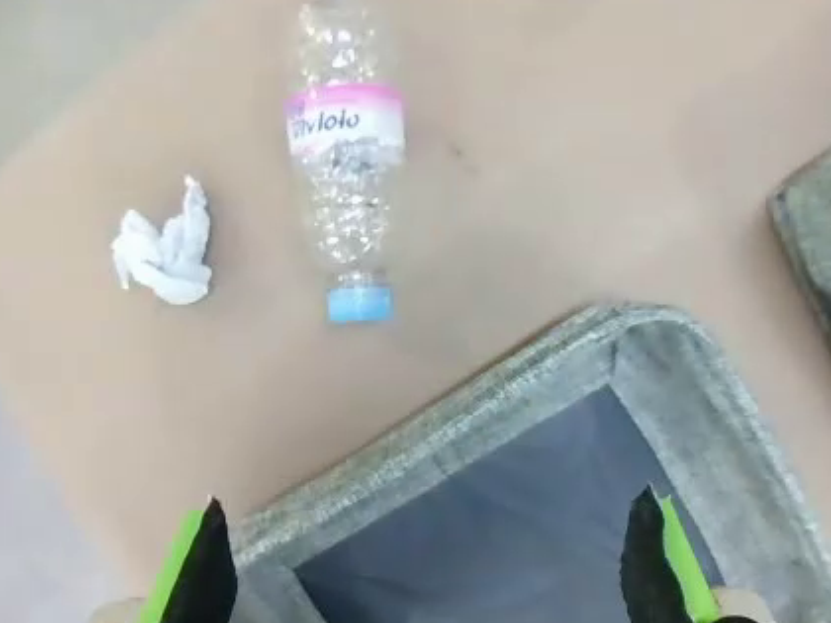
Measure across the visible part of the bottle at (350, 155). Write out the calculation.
Physical size: about 5.5 cm
Edge pixels: (291, 159), (401, 153)
Size in pixels = sqrt((401 - 291)^2 + (159 - 153)^2) = 110 px
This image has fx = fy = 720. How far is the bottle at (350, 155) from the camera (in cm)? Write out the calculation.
Depth = focal length * physical size / size in pixels = 720 * 5.5 / 110 = 36.0 cm
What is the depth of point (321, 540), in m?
0.38
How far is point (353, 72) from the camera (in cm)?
33.6
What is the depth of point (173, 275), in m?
0.36
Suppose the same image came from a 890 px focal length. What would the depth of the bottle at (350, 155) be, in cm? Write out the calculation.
Depth = focal length * physical size / size in pixels = 890 * 5.5 / 110 = 44.5 cm
